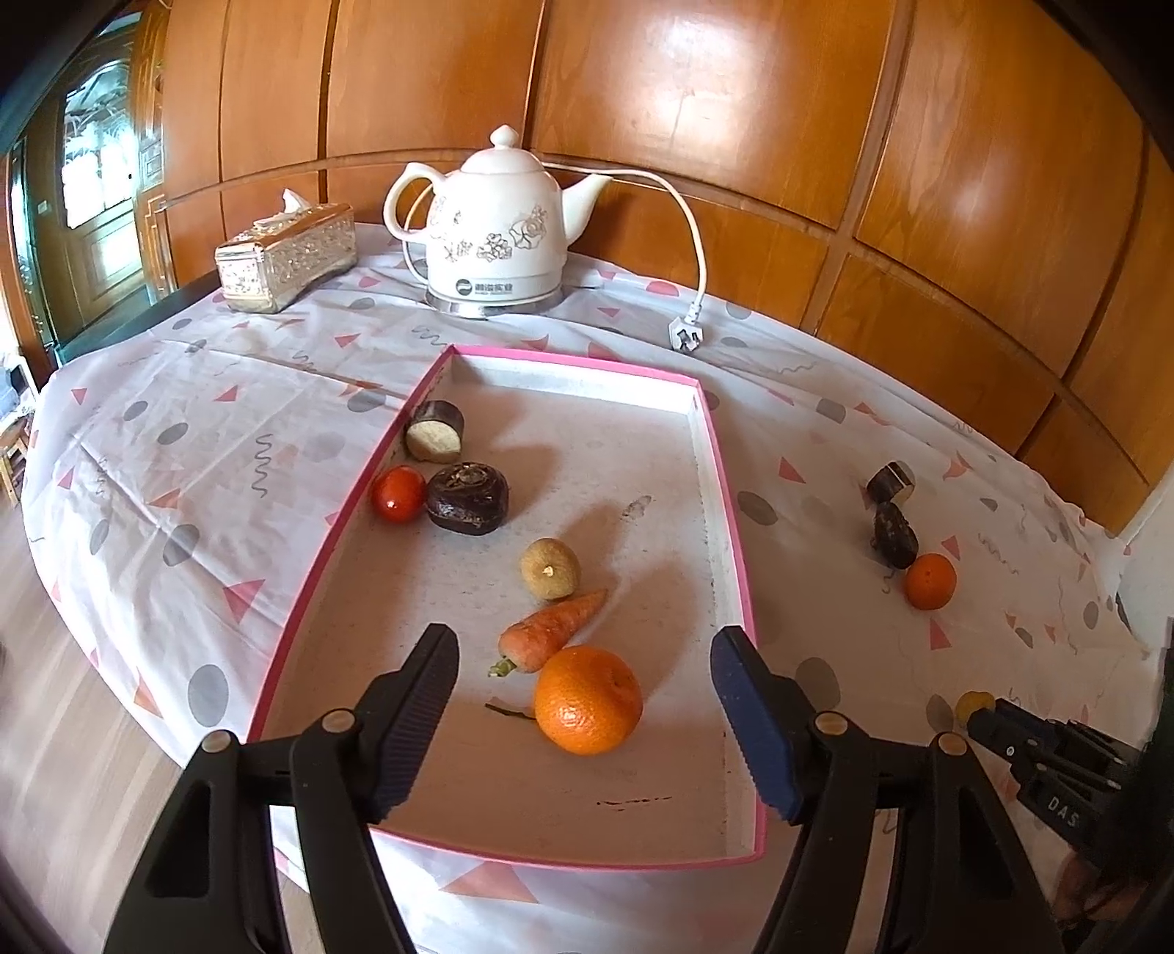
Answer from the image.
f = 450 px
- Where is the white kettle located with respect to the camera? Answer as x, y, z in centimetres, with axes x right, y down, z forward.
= [-7.6, -25.6, 34.9]
